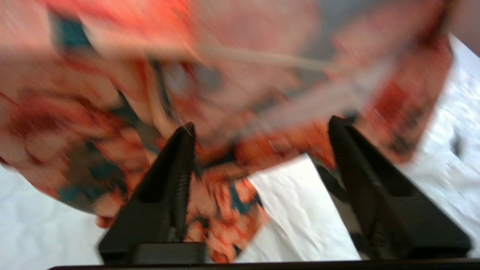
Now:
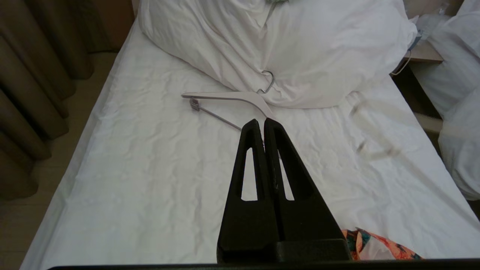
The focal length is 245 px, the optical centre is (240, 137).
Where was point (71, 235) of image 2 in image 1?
out of view
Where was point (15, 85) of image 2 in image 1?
out of view
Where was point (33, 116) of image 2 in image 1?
out of view
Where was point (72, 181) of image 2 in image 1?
out of view
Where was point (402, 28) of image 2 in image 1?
out of view
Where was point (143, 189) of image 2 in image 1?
out of view
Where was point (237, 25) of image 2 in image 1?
out of view
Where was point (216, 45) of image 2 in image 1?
out of view
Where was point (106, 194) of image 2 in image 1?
out of view
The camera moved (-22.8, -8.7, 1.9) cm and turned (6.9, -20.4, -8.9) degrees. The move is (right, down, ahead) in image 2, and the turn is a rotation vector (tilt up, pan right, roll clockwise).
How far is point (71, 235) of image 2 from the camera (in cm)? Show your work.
In image 1: out of view, so can't triangulate
Depth by eye ≈ 55.2 cm
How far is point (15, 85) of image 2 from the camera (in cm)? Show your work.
In image 1: out of view, so can't triangulate
Depth by eye ≈ 105.1 cm
